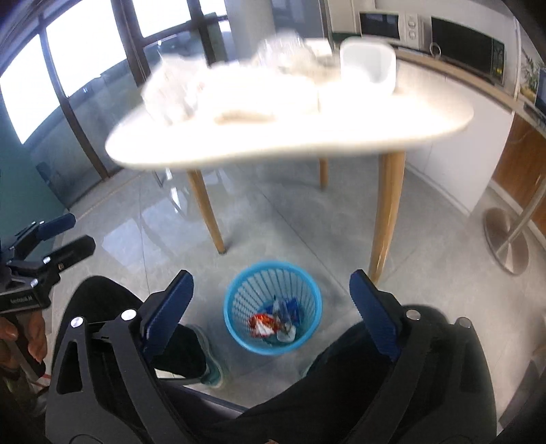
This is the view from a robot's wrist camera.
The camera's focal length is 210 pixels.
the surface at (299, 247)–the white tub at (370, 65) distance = 32.5 in.
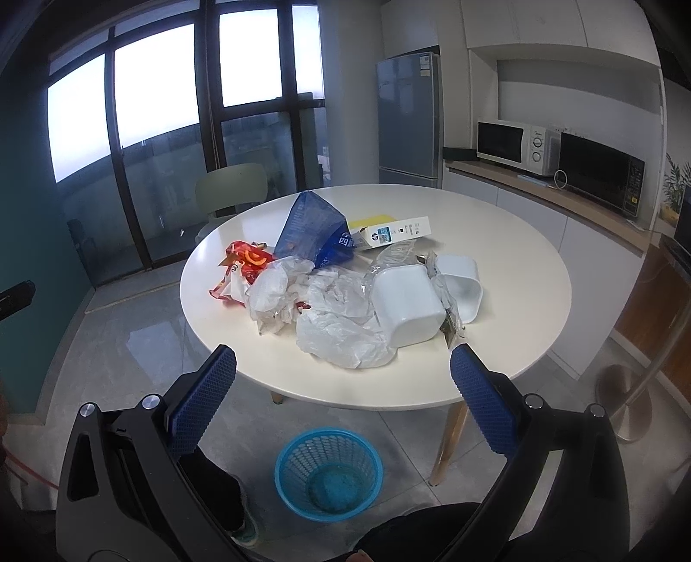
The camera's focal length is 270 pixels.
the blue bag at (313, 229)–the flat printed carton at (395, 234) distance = 5.3 in.
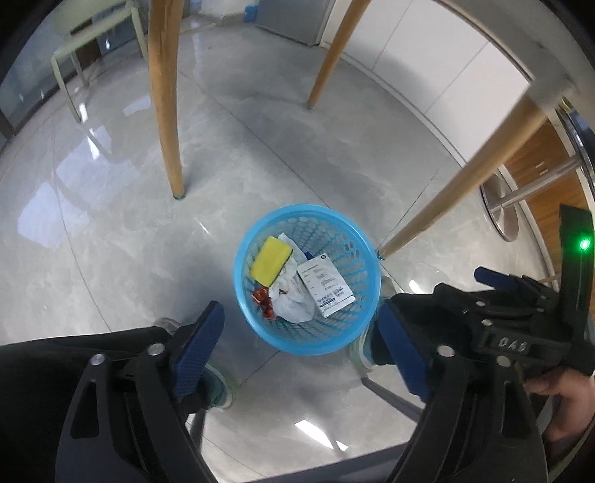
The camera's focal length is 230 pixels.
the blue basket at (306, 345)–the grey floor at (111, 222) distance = 24.9 in.
